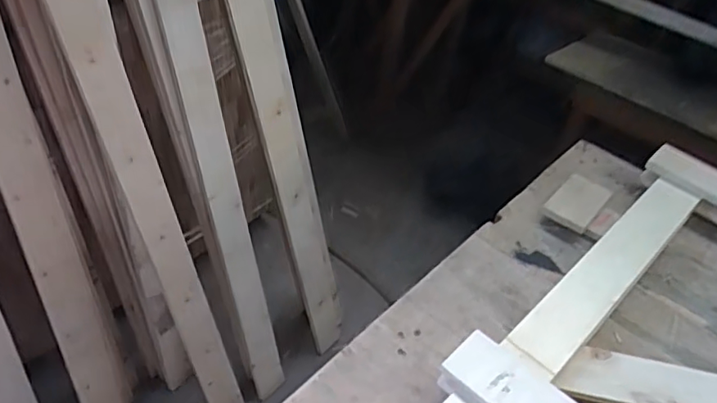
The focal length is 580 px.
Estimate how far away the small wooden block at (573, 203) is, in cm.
95.1
